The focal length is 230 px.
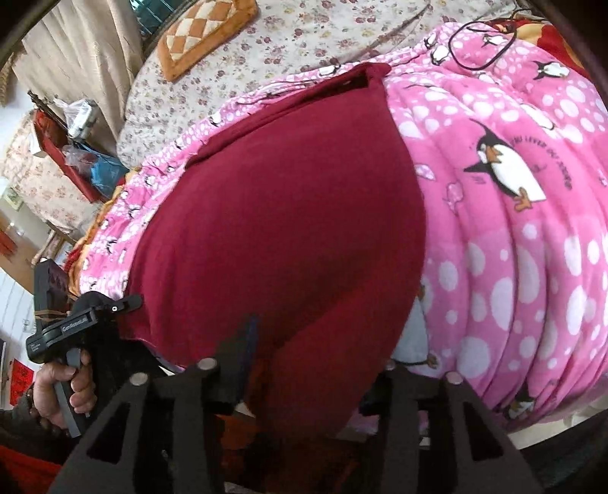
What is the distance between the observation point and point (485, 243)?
75mm

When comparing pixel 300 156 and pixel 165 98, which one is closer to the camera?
pixel 300 156

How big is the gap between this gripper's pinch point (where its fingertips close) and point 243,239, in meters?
0.066

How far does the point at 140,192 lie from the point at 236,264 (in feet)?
2.455

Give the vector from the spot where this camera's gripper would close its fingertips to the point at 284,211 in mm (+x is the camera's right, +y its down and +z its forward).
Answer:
(-7, -67, 16)

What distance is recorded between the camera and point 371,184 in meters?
0.119

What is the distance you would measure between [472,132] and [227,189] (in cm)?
20.0

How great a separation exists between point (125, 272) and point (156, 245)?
0.473 ft

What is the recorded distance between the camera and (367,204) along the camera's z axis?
11.6cm

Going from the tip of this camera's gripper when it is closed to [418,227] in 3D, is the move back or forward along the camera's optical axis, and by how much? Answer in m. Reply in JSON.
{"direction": "back", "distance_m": 0.033}

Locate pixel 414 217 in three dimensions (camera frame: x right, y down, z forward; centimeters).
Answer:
(5.7, -2.0, 9.9)

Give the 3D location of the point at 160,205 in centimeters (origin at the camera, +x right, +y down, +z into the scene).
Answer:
(-23.2, -9.3, 34.8)

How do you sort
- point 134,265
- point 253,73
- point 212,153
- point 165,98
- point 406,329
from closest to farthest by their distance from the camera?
point 406,329, point 134,265, point 212,153, point 253,73, point 165,98

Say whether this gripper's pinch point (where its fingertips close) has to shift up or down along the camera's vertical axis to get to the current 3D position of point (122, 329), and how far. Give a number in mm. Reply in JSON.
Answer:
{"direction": "down", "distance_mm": 48}

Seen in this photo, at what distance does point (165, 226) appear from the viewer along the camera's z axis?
26.2 centimetres

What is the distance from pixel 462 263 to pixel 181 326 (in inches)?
7.42

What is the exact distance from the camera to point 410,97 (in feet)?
0.468

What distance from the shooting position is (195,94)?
55.4cm

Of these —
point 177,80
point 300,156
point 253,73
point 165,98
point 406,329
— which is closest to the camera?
point 406,329

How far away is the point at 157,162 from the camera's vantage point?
697mm

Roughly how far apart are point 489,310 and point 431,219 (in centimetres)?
4.9

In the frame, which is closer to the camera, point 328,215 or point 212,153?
point 328,215

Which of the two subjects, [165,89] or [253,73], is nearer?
[253,73]

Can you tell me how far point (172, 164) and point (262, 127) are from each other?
561mm

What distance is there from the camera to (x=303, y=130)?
20.2 cm

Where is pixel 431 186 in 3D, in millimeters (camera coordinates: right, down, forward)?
(69, -37, 98)

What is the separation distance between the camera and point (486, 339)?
0.227 feet
